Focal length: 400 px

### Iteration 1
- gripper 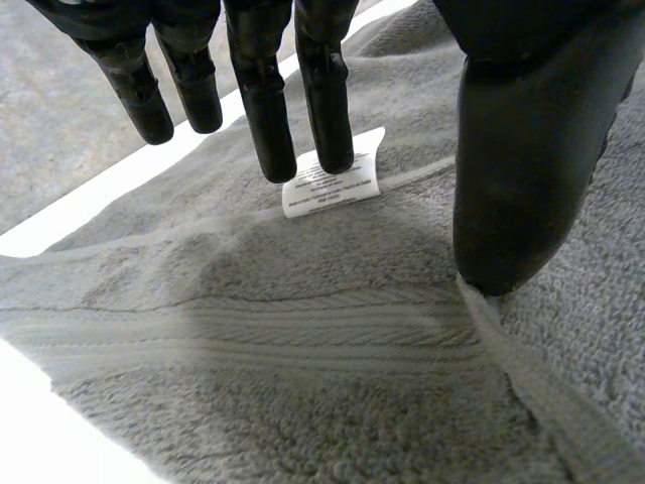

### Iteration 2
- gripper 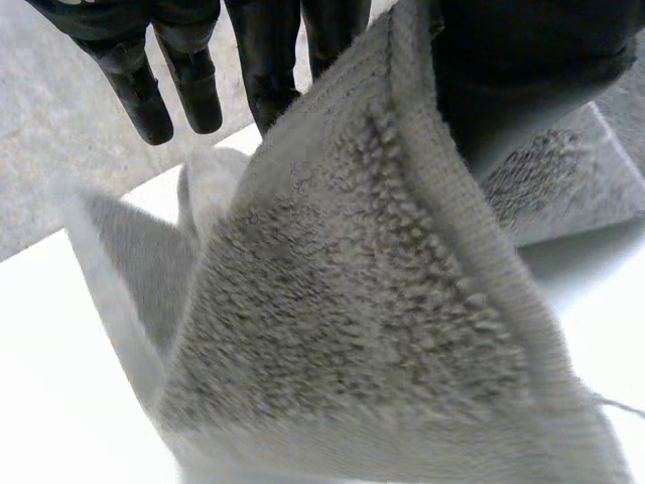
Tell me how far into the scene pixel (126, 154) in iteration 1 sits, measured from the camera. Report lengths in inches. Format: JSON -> {"result_in": 24.2}
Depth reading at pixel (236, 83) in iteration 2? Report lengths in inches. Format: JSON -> {"result_in": 29.5}
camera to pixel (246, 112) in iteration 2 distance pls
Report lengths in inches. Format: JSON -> {"result_in": 30.5}
